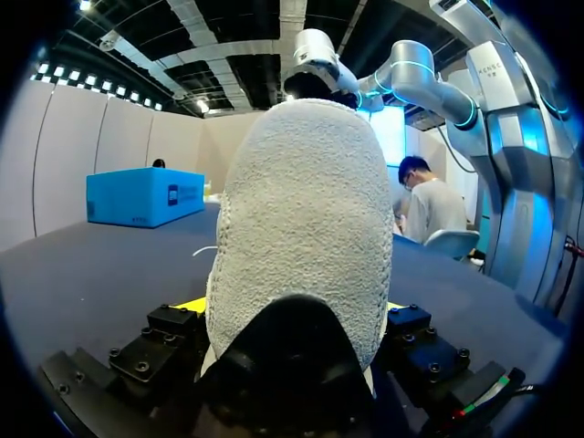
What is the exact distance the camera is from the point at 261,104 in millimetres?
4794

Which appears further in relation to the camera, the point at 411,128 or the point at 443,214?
the point at 411,128

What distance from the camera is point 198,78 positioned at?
11.033 feet

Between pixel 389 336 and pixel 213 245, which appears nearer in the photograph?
pixel 389 336

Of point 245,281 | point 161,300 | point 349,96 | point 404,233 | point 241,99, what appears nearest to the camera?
point 245,281

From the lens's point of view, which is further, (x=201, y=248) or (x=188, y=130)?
(x=188, y=130)

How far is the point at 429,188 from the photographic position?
0.76 m

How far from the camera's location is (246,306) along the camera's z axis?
5.3 cm

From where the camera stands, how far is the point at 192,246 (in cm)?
28.7

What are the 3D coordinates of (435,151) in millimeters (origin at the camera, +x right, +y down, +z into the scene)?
(2155, -1076, 2114)

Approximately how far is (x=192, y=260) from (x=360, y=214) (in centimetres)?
24.0

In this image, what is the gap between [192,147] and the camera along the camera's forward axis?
231.3cm

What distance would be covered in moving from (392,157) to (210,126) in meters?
2.37

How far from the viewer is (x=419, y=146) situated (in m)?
2.05

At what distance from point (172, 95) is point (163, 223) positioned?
5.48 m

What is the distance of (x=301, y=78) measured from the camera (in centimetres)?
24.6

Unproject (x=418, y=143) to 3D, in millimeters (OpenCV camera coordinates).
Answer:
(1745, -1088, 2045)

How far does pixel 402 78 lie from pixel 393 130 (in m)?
1.55

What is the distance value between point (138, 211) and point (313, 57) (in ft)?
1.66

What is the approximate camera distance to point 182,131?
2133mm

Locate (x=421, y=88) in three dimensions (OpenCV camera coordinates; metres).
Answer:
(0.316, -0.325, 0.298)

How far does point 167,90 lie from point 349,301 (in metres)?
5.80

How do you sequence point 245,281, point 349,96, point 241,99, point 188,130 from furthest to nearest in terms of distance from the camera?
1. point 241,99
2. point 188,130
3. point 349,96
4. point 245,281
